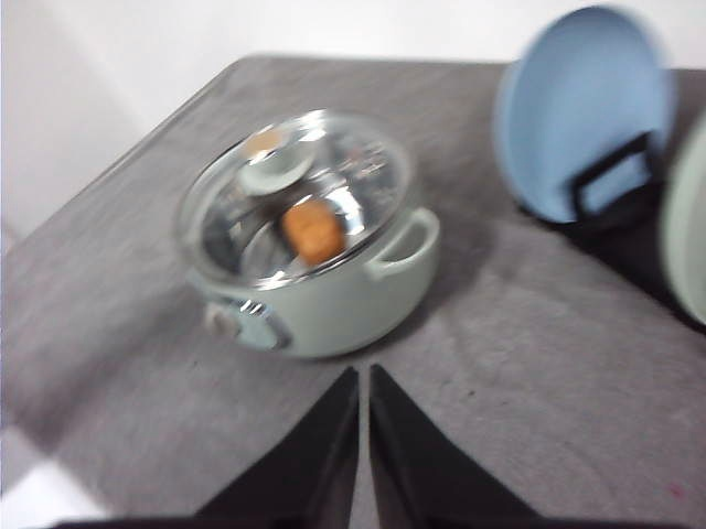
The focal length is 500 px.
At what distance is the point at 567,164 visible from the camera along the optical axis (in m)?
0.502

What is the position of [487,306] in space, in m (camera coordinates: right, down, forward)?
(0.123, 0.043, 0.492)

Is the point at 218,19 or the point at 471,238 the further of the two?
the point at 218,19

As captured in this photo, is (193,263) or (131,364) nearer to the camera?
(193,263)

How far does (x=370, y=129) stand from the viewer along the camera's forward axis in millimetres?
504

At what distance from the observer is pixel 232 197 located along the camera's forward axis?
0.544 m

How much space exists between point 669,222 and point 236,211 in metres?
0.406

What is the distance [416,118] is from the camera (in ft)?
2.430

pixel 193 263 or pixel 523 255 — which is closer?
pixel 193 263

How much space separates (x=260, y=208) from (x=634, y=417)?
0.414 meters

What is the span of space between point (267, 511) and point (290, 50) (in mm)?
1058

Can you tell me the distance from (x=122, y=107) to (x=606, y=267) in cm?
147.3

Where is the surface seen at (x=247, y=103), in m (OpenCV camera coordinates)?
(-0.212, -0.295, 0.922)

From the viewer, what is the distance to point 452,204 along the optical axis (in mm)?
599

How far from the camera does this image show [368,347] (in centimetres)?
49.9

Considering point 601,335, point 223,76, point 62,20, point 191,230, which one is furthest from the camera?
point 62,20

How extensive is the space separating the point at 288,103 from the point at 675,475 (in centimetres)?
76.6

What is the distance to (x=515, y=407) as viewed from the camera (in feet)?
1.378

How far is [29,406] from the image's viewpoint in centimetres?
57.5

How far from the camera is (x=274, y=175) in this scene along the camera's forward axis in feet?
1.469

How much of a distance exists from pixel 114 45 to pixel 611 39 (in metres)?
1.302

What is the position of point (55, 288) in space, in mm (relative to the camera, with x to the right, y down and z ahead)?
(-433, 36, 707)

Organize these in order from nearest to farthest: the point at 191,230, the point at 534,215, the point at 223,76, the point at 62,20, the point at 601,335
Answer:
the point at 601,335
the point at 191,230
the point at 534,215
the point at 223,76
the point at 62,20
